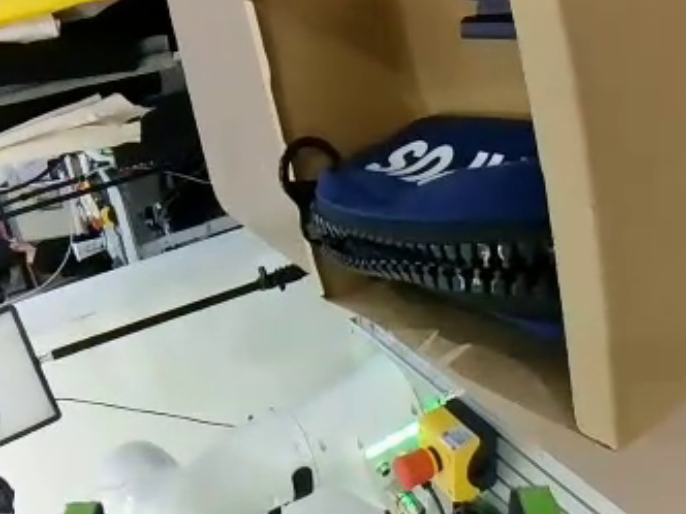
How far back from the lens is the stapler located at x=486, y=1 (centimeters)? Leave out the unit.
34.2
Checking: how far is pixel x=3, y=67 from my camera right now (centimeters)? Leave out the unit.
163.9
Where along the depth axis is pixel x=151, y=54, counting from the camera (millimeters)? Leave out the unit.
1807
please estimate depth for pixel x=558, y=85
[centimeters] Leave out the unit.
20.3
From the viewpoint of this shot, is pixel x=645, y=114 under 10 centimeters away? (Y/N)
N.
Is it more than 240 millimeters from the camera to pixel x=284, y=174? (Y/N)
Y.
